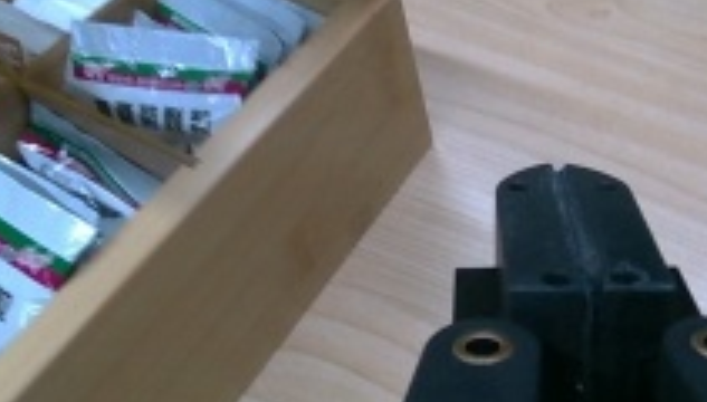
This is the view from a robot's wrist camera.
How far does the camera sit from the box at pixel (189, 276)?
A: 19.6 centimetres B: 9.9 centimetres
A: 19.6 centimetres
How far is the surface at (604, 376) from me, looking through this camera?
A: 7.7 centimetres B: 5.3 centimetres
A: 7.7 centimetres
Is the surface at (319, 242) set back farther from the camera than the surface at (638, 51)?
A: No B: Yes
A: No
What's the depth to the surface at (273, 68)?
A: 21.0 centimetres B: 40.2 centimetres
A: 21.0 centimetres
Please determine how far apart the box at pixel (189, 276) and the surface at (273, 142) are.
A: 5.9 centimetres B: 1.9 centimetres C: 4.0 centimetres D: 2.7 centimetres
C: 4.0 centimetres
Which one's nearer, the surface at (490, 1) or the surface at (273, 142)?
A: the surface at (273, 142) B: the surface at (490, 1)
A: the surface at (273, 142)
